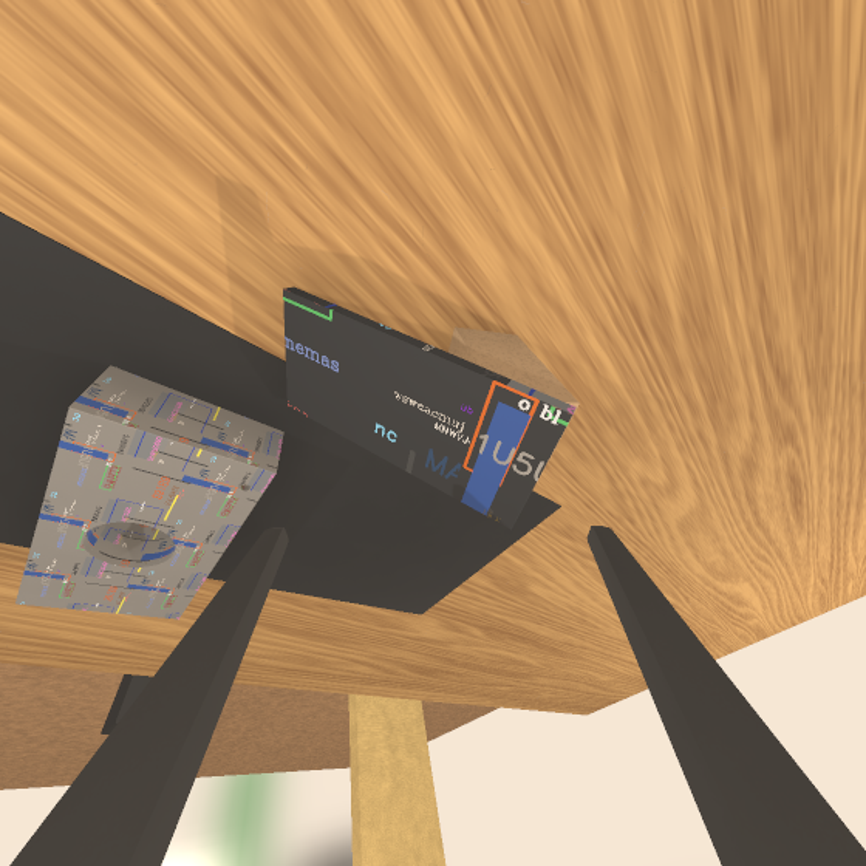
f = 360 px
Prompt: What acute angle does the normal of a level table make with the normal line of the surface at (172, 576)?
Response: around 0°

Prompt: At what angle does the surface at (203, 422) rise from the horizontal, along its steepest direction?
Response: around 90°

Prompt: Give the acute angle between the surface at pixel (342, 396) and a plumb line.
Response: around 49°

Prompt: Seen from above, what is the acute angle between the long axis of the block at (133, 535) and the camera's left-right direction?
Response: around 52°

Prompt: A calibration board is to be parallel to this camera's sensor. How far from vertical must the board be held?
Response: around 49°

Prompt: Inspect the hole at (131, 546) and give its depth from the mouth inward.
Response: around 0.9 inches

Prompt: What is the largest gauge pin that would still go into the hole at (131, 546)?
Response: around 2.1 inches

